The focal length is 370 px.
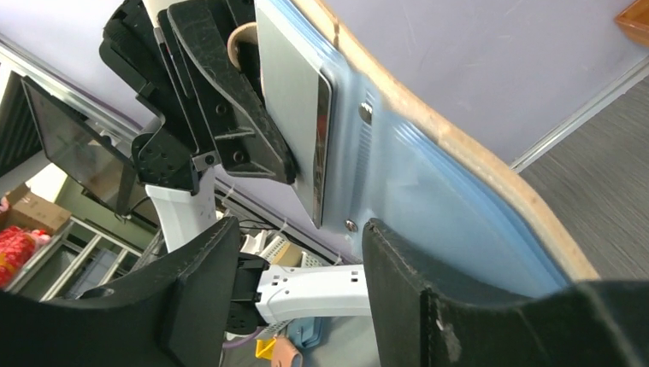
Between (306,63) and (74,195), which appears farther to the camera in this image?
(74,195)

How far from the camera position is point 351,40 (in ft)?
0.34

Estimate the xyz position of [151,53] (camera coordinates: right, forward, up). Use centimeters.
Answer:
(-13.3, 27.7, 10.1)

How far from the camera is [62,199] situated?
12.266 ft

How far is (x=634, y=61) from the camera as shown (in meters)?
0.59

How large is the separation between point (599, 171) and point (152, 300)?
58.0cm

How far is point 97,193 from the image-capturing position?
0.73 m

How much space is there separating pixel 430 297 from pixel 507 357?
0.86 inches

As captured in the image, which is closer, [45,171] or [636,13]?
[636,13]

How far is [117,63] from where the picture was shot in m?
0.28

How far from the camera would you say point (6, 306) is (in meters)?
0.04

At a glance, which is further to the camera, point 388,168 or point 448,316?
point 388,168

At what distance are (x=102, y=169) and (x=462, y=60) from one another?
62.6 centimetres

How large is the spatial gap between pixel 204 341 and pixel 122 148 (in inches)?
26.67

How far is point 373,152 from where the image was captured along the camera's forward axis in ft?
0.38

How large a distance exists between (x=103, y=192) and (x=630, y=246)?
2.682 ft

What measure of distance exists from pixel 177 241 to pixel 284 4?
0.33m

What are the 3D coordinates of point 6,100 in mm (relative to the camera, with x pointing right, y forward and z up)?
(-2809, 3088, 738)

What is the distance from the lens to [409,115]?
95 mm

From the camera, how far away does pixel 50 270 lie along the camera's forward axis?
349.7cm

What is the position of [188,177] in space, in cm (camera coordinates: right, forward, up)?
(-12.8, 34.1, 0.5)

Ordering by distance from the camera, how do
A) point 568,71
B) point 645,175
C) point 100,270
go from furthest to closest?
1. point 100,270
2. point 568,71
3. point 645,175

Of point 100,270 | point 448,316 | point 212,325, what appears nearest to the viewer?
point 448,316
